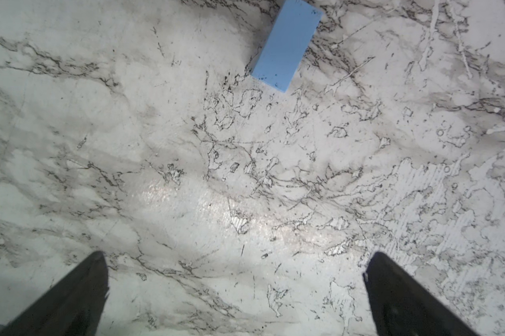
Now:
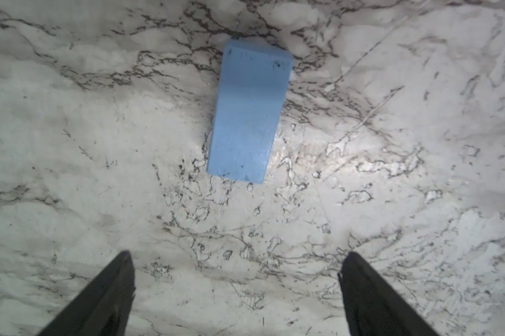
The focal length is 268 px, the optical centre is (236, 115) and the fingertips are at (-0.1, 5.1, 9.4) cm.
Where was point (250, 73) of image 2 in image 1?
[298, 14]
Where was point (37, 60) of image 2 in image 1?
out of view
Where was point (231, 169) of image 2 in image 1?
[268, 75]
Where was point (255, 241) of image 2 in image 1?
[259, 158]
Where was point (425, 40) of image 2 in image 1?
[388, 32]
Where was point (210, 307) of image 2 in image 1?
[201, 225]
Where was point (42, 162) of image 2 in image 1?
[123, 48]
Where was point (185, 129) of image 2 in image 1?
[239, 49]
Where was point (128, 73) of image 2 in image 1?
[216, 1]
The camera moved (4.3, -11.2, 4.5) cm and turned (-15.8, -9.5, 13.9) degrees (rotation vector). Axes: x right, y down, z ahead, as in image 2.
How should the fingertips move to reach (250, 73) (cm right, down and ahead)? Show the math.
In image 1: (298, 14)
Lens distortion: small
Without the rotation = (298, 14) rotated by (15.8, 9.5, -13.9) degrees = (319, -113)
Disparity in y = -113 - 73 = -186 px
Pixels from centre = -113 - 115 = -228 px
Depth = (focal length * move down - pixels from centre * move ahead) / disparity = (268 * (-11.2) - (-228) * 4.5) / (-186) = (-3001.6 - (-1026)) / (-186) = -1975.6 / (-186) = 10.6 cm
Right of the camera = (x - centre x) * depth / focal length = (250 - 236) * 10.6 / 268 = 0.6 cm
Down from the camera = (y - centre y) * depth / focal length = (73 - 115) * 10.6 / 268 = -1.7 cm
Offset = (right, down, depth) - fingertips = (0.6, -1.7, 10.6) - (-0.1, 5.1, 9.4) = (0.7, -6.8, 1.2) cm
Would closing now pinch that exact spot? no
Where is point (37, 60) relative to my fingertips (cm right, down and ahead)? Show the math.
In image 1: out of view, so can't triangulate
Depth by eye ~ 13.1 cm
Right of the camera ~ -9.7 cm
Down from the camera ~ -2.5 cm
Offset = (right, down, depth) - fingertips = (-9.7, -2.5, 13.1) - (-0.1, 5.1, 9.4) = (-9.6, -7.6, 3.7) cm
Would closing now pinch that exact spot? no
